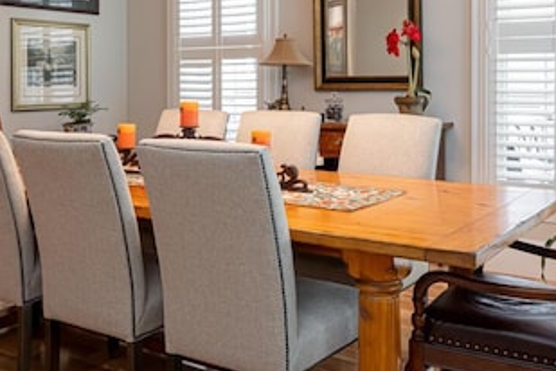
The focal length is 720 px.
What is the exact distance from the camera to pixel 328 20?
15.6 ft

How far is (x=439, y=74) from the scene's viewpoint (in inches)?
176

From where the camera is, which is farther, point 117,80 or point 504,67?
point 117,80

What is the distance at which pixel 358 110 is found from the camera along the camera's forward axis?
188 inches

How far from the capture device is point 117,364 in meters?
2.97

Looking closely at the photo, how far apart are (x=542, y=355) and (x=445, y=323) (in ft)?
0.84

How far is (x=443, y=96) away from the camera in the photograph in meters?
4.47

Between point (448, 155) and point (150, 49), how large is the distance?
99.1 inches

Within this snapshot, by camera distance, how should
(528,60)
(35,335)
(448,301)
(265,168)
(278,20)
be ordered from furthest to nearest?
(278,20), (528,60), (35,335), (448,301), (265,168)

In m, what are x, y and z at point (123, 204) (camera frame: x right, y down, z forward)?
(-0.47, 0.06, 2.18)

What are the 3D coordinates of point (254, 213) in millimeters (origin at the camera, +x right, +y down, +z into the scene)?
(-62, 69, 1872)

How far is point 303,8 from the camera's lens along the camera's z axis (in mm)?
4882

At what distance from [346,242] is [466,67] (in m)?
2.78

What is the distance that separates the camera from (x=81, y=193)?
2.20 m

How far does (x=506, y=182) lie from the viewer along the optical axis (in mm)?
4356

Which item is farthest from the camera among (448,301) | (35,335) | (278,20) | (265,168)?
(278,20)

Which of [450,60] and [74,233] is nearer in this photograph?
[74,233]

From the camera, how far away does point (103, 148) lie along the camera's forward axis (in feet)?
6.92

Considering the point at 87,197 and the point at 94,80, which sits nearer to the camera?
the point at 87,197

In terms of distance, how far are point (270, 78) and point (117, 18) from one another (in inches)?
58.8

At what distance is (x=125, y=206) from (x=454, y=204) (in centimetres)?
106

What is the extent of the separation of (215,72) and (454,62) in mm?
1766

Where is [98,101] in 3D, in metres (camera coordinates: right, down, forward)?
(-1.43, -0.66, 5.60)
